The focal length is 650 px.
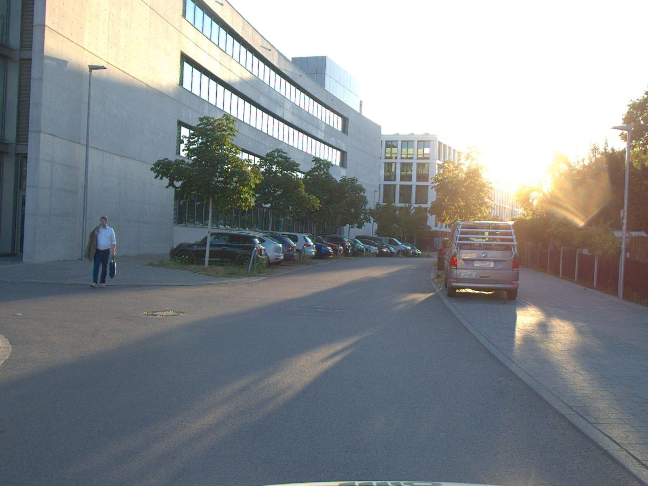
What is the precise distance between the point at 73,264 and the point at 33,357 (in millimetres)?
15701

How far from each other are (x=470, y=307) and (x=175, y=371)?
29.4 ft

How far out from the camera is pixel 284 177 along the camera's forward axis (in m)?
33.8

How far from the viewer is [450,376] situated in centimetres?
753

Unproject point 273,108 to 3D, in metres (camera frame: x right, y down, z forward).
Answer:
(-3.84, -9.88, 50.59)

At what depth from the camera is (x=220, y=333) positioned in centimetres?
1044

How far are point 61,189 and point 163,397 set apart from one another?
19.8m

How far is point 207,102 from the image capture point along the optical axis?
38.5 m

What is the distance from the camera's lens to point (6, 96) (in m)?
25.7

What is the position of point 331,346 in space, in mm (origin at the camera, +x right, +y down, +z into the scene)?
(113, 1413, 9436)

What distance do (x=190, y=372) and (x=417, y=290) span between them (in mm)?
12666

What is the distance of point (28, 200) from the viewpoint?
22.9m

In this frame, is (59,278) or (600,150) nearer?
(59,278)

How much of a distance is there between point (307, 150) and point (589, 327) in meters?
49.9

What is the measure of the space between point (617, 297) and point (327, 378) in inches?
541

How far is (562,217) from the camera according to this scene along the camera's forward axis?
2933 cm

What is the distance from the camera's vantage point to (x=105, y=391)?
6.62 meters

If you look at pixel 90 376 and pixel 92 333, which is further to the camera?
pixel 92 333

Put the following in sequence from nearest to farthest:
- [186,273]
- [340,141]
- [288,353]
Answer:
[288,353]
[186,273]
[340,141]

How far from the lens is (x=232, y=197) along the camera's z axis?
2414 cm

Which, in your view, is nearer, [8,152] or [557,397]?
[557,397]

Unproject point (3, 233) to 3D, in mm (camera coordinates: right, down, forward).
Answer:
(-12156, -343, 25427)

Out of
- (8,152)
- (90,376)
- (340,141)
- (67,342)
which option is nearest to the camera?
(90,376)
